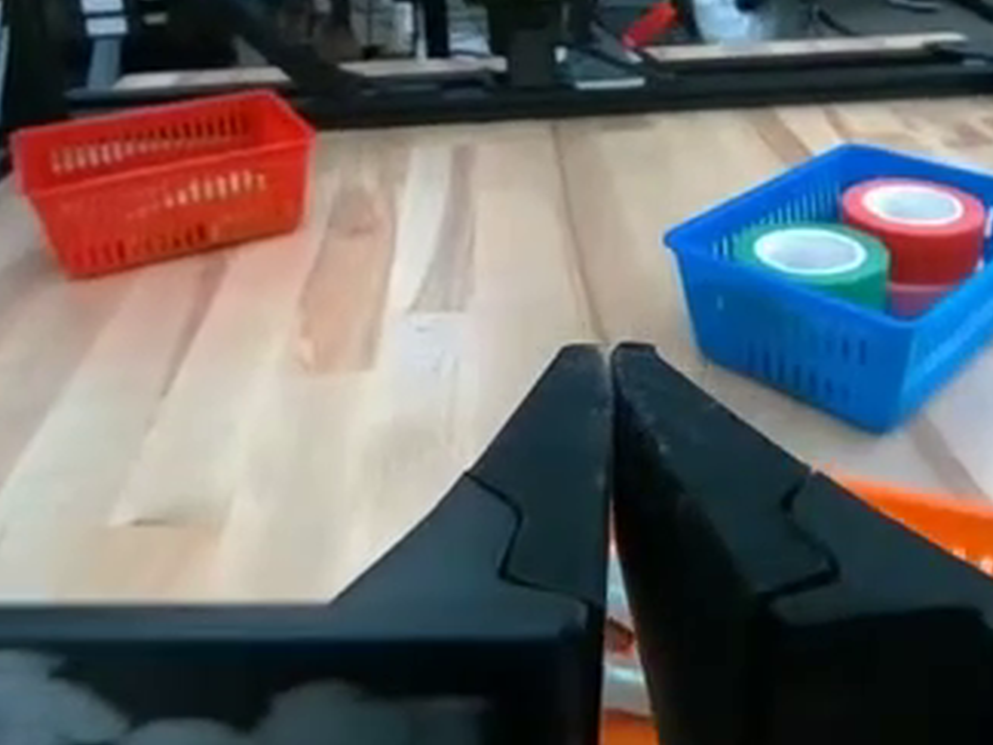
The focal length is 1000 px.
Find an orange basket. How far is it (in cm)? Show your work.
Pixel: (163, 179)
Edge pixels: (33, 208), (310, 152)
Span in pixels = sqrt((310 - 33)^2 + (208 - 152)^2) = 283 px
True span: about 14.2 cm
Distance = focal length * true span / span in pixels = 1000 * 14.2 / 283 = 50.2 cm
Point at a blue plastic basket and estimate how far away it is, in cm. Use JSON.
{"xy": [859, 360], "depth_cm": 36.7}
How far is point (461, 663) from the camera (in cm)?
3.4
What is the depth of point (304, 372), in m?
0.436
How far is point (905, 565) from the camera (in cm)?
6.3
